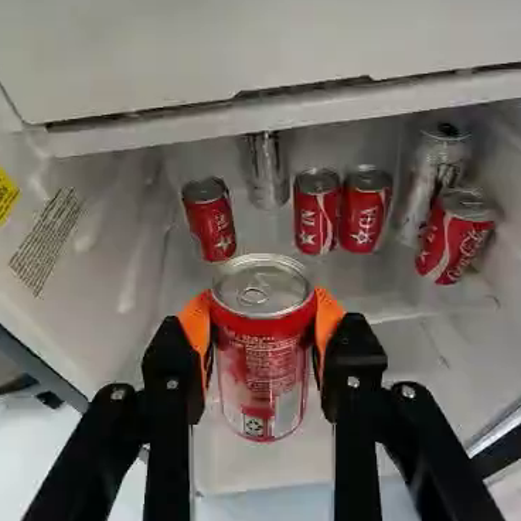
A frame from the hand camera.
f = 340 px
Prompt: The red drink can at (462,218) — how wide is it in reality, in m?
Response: My estimate is 0.058 m.

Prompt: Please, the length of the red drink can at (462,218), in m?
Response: Approximately 0.106 m.

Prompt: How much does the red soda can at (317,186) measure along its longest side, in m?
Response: Maybe 0.104 m.

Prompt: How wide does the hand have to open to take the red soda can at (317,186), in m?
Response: roughly 0.052 m

